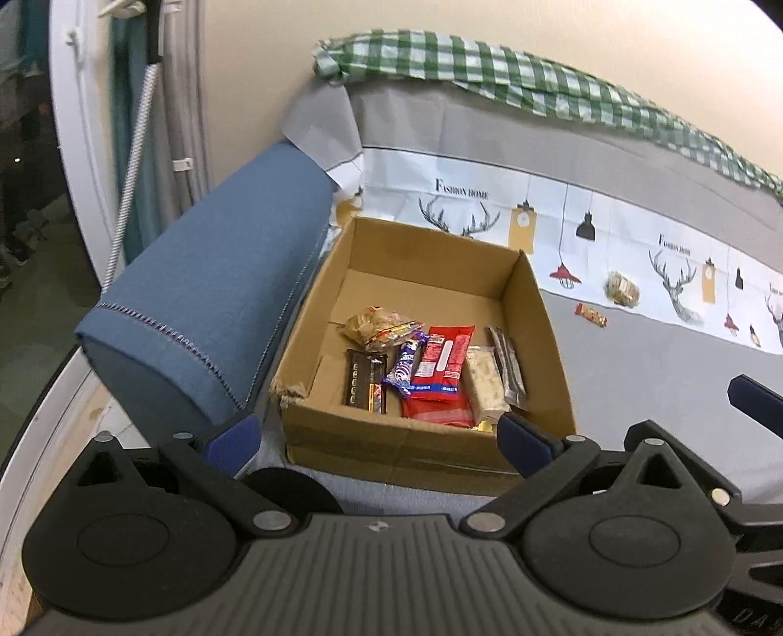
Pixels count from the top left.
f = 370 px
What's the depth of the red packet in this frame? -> about 41.3 centimeters
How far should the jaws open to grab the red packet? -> about 4.9 centimeters
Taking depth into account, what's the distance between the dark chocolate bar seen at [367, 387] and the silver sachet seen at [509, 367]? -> about 17.7 centimeters
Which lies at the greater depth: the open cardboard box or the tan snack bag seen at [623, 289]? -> the tan snack bag
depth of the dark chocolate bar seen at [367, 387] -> about 38.9 centimeters
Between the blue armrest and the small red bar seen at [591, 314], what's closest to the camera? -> the blue armrest
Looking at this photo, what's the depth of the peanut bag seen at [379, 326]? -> about 41.0 centimeters
